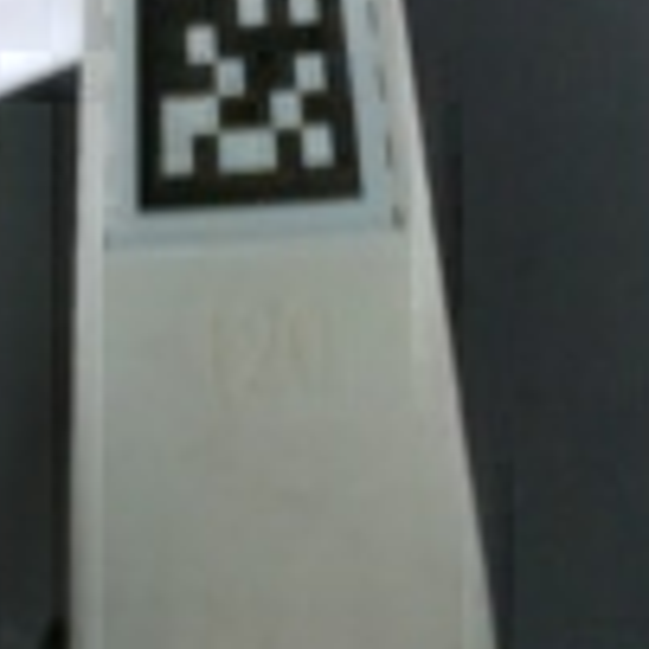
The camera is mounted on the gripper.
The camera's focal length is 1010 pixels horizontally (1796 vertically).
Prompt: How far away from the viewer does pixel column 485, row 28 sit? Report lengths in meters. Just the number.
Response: 0.250

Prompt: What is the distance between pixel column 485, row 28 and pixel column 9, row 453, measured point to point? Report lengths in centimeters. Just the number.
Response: 16.1

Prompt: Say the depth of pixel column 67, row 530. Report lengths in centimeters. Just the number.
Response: 33.4

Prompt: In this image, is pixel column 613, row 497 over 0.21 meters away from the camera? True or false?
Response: True

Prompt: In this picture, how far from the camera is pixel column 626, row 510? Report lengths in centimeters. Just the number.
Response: 35.1

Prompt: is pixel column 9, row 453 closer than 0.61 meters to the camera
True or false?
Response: True

